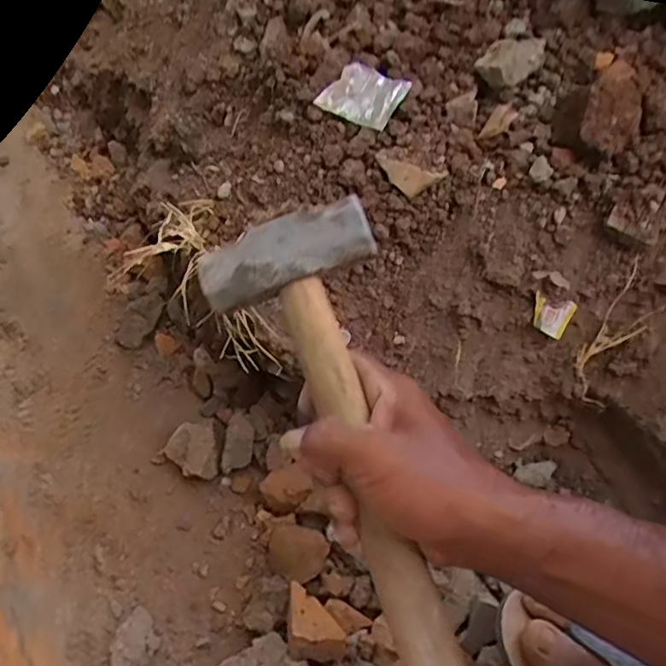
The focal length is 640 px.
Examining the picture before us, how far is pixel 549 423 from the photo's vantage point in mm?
582

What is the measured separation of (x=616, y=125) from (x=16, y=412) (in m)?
0.706

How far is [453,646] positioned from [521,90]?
480 millimetres

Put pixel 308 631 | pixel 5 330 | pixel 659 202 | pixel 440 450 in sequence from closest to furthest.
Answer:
pixel 440 450 < pixel 659 202 < pixel 308 631 < pixel 5 330

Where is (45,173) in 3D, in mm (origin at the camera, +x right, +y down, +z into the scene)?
(-467, -259, 1034)

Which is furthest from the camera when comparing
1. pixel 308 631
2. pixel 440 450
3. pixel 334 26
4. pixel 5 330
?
pixel 5 330

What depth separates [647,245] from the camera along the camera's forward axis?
0.520m

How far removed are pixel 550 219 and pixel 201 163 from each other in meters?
0.403

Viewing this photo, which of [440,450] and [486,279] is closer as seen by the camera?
[440,450]

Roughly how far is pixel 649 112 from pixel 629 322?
18.1 cm

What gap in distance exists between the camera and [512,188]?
1.785 feet

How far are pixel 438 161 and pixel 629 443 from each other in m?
0.292

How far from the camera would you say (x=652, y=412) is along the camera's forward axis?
0.526 meters

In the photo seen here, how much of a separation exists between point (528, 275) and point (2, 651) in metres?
0.532

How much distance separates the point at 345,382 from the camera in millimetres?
357

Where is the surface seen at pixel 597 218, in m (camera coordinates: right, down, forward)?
(0.220, -0.096, 0.530)

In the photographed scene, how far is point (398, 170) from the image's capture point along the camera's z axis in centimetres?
56.1

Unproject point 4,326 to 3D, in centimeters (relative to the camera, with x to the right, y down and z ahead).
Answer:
(-44.0, -0.9, 85.1)

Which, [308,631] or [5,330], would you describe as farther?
[5,330]

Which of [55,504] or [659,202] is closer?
[659,202]

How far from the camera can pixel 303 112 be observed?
2.088ft

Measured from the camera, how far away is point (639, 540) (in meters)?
0.316

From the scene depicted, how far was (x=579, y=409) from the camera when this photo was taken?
1.829 ft
